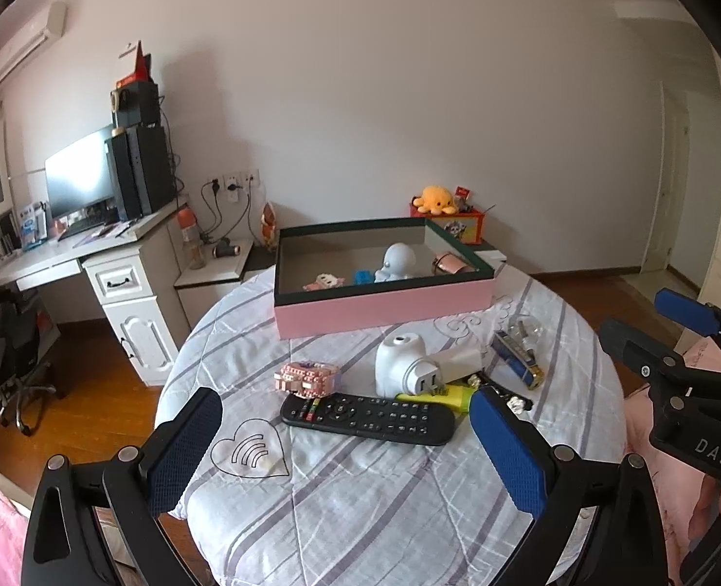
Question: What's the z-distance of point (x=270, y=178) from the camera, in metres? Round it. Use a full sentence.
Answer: In this image, the depth of point (x=270, y=178) is roughly 1.28 metres.

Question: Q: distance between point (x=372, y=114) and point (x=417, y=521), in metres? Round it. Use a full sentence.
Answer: The straight-line distance between point (x=372, y=114) and point (x=417, y=521) is 1.44 metres.

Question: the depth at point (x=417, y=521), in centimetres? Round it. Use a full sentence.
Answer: Measured from the camera, point (x=417, y=521) is 16 centimetres away.

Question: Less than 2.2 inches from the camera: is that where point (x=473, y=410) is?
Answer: No

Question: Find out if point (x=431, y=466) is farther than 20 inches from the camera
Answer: No

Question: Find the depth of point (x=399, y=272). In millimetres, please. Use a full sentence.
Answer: In camera coordinates, point (x=399, y=272) has a depth of 387 millimetres.

